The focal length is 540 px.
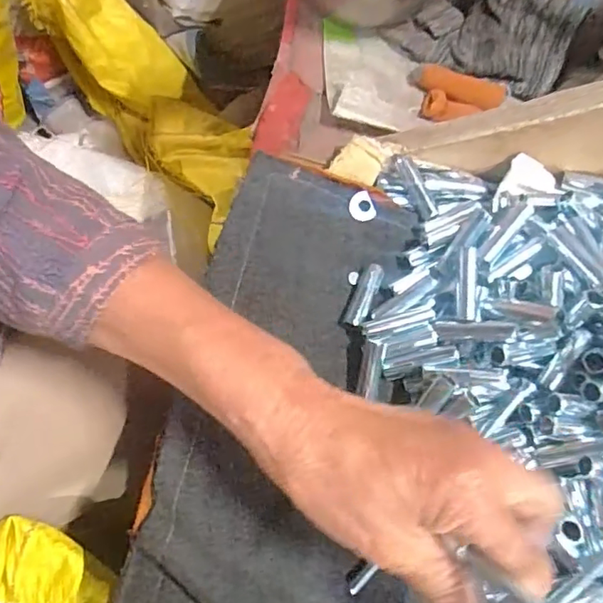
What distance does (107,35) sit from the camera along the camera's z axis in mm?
776

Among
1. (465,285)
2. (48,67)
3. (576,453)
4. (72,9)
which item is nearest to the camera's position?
(576,453)

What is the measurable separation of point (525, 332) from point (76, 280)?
0.782 feet

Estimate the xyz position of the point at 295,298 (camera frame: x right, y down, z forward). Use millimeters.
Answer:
(-5, -2, 328)

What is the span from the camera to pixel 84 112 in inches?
34.23

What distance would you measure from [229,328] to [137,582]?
0.466 feet

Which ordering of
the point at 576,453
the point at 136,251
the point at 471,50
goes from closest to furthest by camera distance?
1. the point at 136,251
2. the point at 576,453
3. the point at 471,50

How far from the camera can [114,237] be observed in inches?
10.01

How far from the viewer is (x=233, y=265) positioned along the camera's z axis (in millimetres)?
324

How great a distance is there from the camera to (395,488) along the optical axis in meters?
0.209

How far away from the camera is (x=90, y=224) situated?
253 mm

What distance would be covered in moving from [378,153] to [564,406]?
18.7cm

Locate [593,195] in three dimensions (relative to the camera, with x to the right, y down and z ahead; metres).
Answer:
(0.182, -0.067, 0.355)

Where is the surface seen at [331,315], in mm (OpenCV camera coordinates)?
(17, 8, 330)

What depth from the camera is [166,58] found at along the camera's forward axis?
86.4 centimetres

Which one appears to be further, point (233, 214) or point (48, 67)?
point (48, 67)

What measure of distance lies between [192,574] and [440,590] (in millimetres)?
114

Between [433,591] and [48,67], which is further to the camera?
[48,67]

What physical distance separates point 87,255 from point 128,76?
687mm

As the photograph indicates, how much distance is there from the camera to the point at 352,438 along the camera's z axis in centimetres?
22.1

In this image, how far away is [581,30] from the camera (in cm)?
40.7

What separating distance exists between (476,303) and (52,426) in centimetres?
27.6

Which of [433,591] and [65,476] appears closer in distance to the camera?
[433,591]
